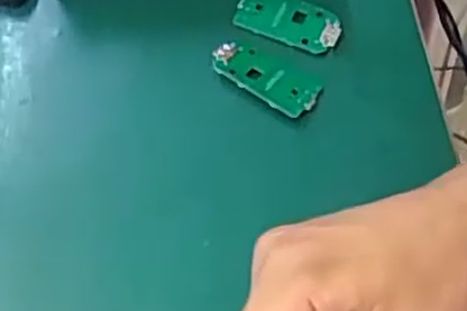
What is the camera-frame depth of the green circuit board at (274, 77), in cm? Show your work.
Opposite edges: (212, 52), (315, 106)
Real span across the view ~ 6.7 cm
Span in the image = sqrt((315 - 212)**2 + (106 - 52)**2) = 116 px
Focal length ~ 780 px
Depth = focal length * real span / span in the image = 780 * 6.7 / 116 = 45.1 cm
